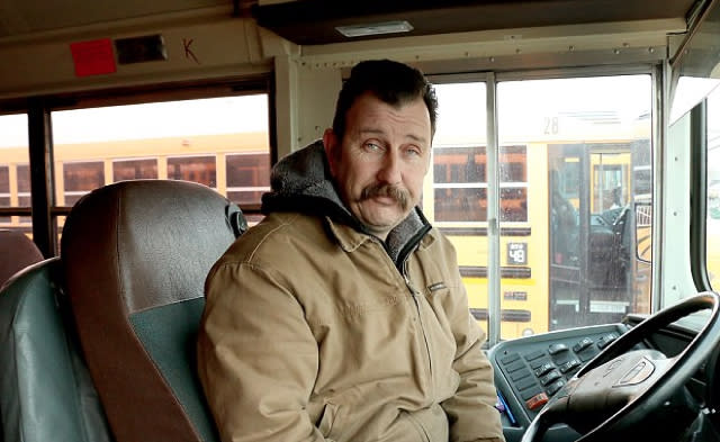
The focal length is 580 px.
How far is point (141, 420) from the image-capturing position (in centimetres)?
120

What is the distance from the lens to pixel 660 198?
2.78 metres

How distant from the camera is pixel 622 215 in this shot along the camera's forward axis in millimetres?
2889

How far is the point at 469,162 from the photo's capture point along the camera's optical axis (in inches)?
119

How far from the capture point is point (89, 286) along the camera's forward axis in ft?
3.96

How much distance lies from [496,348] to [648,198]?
1.17m

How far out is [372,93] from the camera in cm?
148

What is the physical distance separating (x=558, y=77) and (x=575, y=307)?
1.18 meters

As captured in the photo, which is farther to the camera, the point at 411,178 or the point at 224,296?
the point at 411,178

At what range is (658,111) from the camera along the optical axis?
9.06 ft

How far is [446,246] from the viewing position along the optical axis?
5.84 feet

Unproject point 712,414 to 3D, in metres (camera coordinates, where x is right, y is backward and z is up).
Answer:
(0.79, -1.29, -0.43)

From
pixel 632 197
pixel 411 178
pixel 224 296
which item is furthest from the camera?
pixel 632 197

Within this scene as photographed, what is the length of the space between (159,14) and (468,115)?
71.6 inches

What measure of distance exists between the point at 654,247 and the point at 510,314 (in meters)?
0.78

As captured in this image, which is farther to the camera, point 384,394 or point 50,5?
point 50,5

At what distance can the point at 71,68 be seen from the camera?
3.51m

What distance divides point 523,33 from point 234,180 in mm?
1761

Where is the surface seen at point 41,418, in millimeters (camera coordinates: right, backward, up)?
(-640, -1161, -397)

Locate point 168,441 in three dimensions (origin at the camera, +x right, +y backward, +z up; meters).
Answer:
(-0.39, -1.18, -0.45)

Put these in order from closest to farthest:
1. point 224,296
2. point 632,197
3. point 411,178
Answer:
point 224,296 → point 411,178 → point 632,197

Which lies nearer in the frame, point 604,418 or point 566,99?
point 604,418

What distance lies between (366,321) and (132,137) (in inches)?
107
